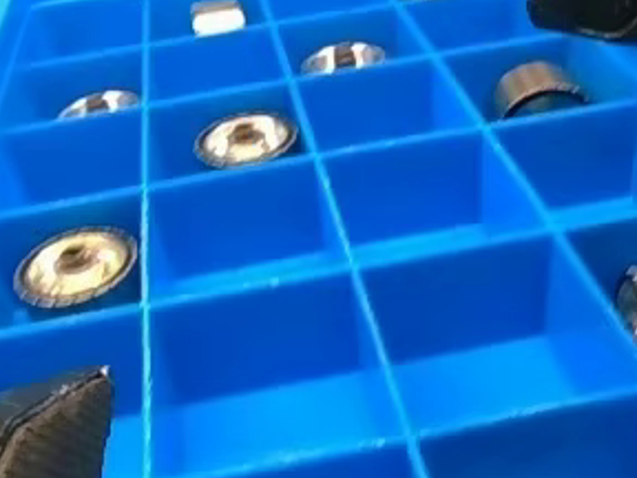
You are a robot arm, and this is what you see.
Check whether the distance from the camera to pixel (379, 16) exceeds 59 centimetres. Answer yes or no. no
What's the camera's distance to pixel (598, 21), in centimeters? Roughly is fine. Number only. 15
Distance of pixel (224, 215) from the lens, in centimeters? Roughly is fine. Number only. 25
